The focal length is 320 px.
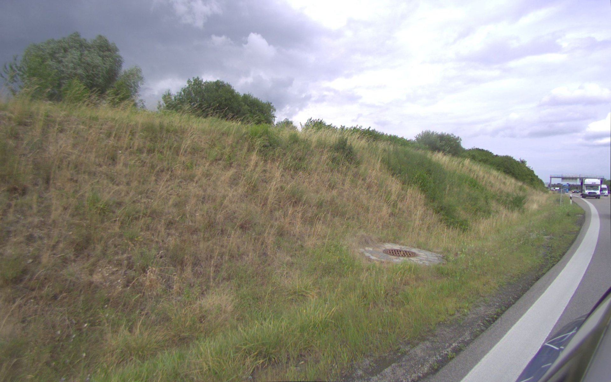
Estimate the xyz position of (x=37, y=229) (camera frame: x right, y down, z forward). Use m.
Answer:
(-4.05, 0.63, 4.86)

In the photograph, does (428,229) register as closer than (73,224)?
No

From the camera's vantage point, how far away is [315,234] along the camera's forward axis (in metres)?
7.52

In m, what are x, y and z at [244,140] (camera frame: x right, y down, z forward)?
(-1.92, -1.54, 10.75)

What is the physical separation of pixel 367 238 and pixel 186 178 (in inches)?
181

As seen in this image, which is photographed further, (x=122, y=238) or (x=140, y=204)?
(x=140, y=204)

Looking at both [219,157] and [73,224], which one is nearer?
[73,224]

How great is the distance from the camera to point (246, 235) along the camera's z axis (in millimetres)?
6671

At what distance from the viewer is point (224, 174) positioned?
8.24m

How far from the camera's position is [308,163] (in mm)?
11389

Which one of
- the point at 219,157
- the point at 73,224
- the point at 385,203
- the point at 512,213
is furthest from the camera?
the point at 512,213

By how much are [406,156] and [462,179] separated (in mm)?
4301

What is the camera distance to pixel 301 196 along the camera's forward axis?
29.1 feet

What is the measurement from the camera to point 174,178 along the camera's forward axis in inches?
286

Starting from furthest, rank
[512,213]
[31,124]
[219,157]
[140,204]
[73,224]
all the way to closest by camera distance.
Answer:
[512,213] > [219,157] > [31,124] > [140,204] > [73,224]

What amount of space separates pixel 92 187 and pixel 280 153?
19.2 ft

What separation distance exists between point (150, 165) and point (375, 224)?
6.34 meters

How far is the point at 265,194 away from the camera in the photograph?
7894mm

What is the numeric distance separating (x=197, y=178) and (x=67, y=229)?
2982mm

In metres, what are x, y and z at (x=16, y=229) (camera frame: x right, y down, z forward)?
(-4.24, 0.59, 4.69)

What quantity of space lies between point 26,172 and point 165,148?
10.0 ft

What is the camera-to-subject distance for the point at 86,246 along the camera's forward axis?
4925 millimetres

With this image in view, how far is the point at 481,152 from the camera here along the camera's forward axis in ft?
197
